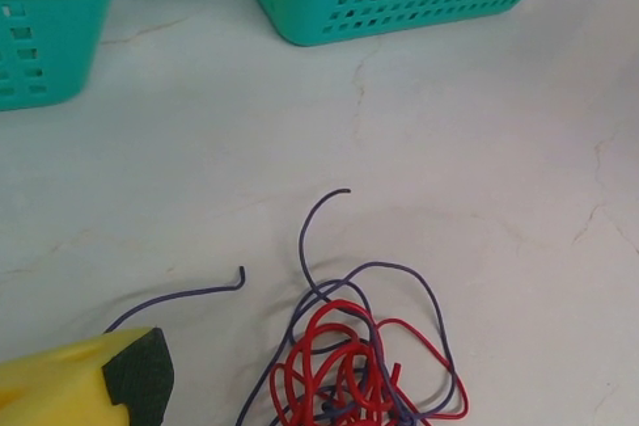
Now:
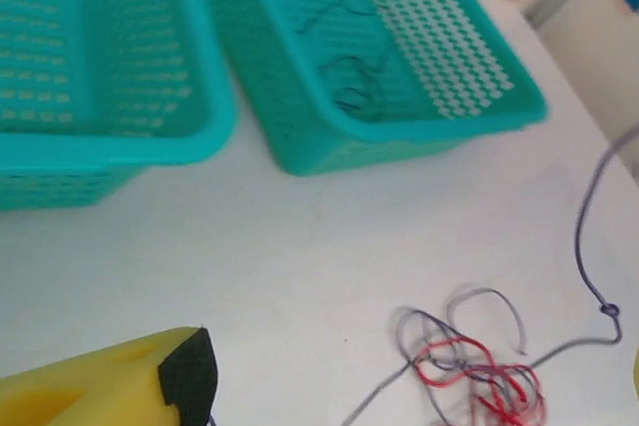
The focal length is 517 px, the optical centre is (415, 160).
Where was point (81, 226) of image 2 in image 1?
[58, 127]
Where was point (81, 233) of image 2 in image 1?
[59, 135]
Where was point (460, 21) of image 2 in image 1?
out of view
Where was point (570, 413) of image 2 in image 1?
out of view
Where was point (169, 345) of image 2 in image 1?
on the gripper
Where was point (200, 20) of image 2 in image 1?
out of view
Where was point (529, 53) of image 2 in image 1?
out of view
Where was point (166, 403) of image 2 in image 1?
on the gripper
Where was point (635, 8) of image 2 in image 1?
out of view
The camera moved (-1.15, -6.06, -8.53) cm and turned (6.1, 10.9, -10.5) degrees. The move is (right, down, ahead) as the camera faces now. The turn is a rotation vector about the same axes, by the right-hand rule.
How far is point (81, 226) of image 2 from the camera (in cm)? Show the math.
Same point in image 1: (58, 127)
Lens distortion: small
With the camera's turn undone = (58, 127) rotated by (-6.1, -10.9, 10.5) degrees = (-97, 96)
Shift in x = -97 − 81 = -178 px
Pixels from centre = -97 − 415 = -512 px
Depth = (focal length × move right − pixels from centre × move ahead) ÷ shift = (517 × (-1.15) − (-512) × (-8.53)) ÷ (-178) = (-594.55 − 4367.36) ÷ (-178) = -4961.91 ÷ (-178) = 27.9 cm
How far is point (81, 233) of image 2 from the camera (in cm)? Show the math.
Same point in image 1: (59, 135)
Lens distortion: small
With the camera's turn undone = (59, 135) rotated by (-6.1, -10.9, 10.5) degrees = (-98, 105)
Shift in x = -98 − 81 = -179 px
Pixels from centre = -98 − 415 = -513 px
Depth = (focal length × move right − pixels from centre × move ahead) ÷ shift = (517 × (-1.15) − (-513) × (-8.53)) ÷ (-179) = (-594.55 − 4375.89) ÷ (-179) = -4970.44 ÷ (-179) = 27.8 cm
